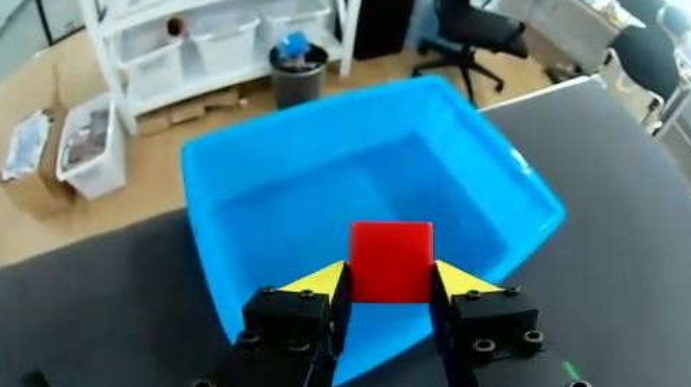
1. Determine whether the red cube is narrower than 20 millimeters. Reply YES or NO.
NO
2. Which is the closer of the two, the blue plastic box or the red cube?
the red cube
